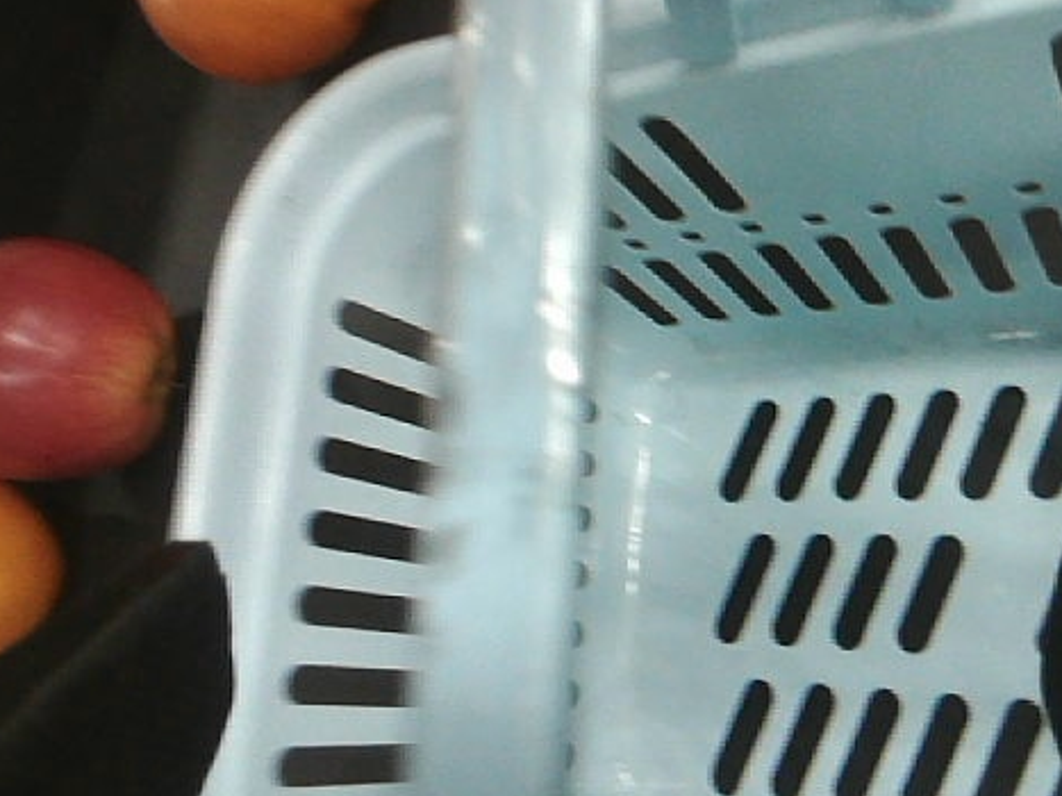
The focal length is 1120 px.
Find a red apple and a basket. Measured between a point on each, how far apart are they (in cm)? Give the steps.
Red apple: pixel (57, 337), depth ≈ 40.9 cm
Basket: pixel (637, 490), depth ≈ 34.4 cm
Gap in the image plane ≈ 21.5 cm
Depth gap = 40.9 - 34.4 = 6.5 cm
Straight-line distance = sqrt(gap in the image plane^2 + depth gap^2) = sqrt(21.5^2 + 6.5^2) = 22.5 cm
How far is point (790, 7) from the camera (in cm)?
20.4
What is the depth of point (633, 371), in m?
0.346
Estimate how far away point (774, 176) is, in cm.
25.2
